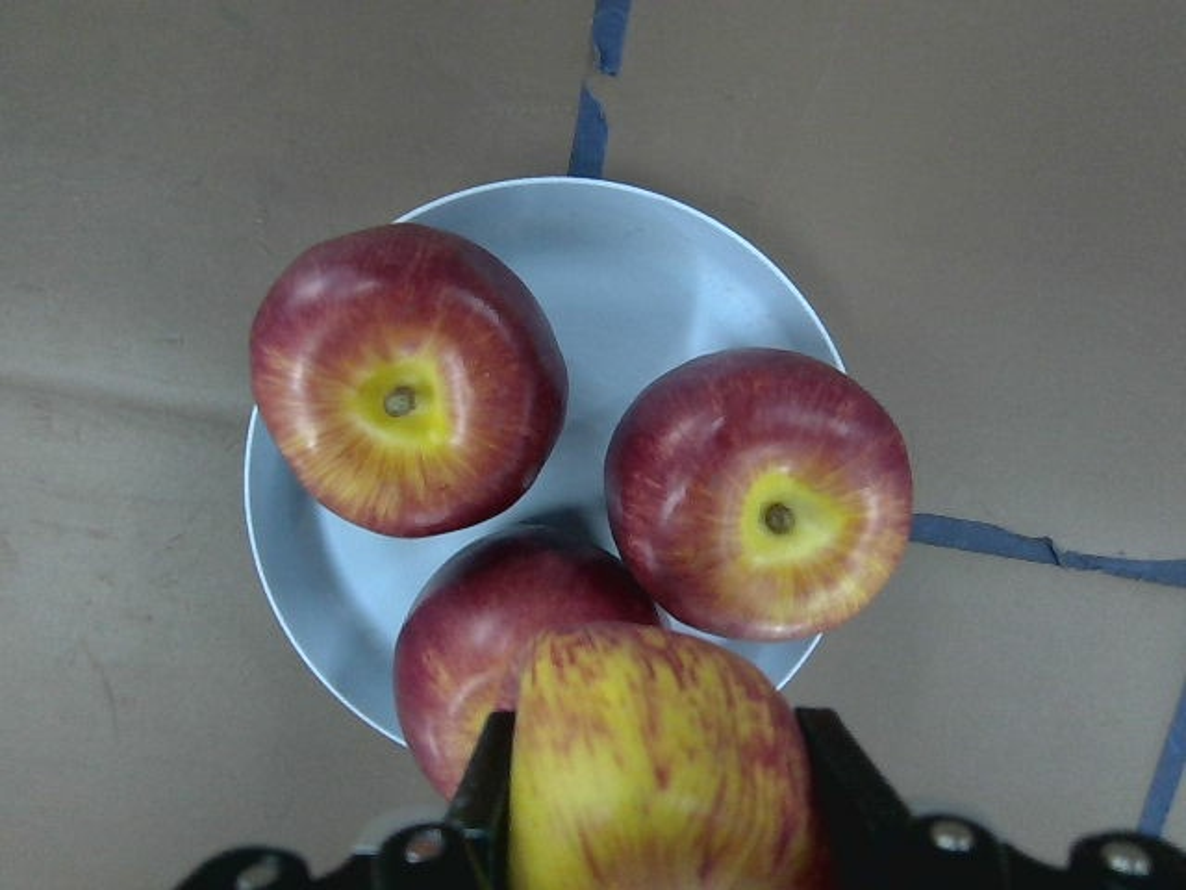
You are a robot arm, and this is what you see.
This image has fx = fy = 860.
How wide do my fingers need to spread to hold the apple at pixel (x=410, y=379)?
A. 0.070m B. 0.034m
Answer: A
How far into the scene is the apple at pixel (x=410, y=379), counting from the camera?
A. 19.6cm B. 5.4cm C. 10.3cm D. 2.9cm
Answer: A
